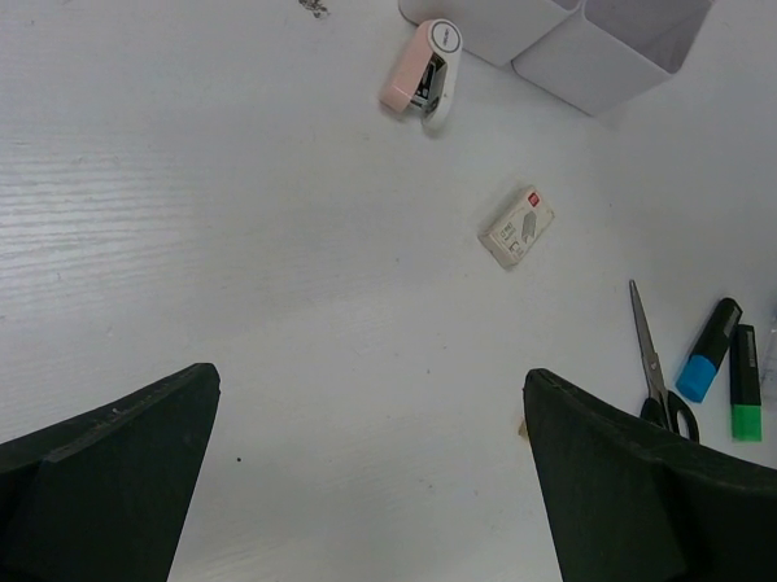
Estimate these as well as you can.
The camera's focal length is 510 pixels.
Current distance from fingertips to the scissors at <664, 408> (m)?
0.351
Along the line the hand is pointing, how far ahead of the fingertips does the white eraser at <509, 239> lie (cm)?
17.9
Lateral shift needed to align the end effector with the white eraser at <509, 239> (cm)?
8.7 to the right
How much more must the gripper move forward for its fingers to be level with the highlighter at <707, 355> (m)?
0.165
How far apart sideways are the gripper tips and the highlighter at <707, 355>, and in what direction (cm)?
27.5 to the right
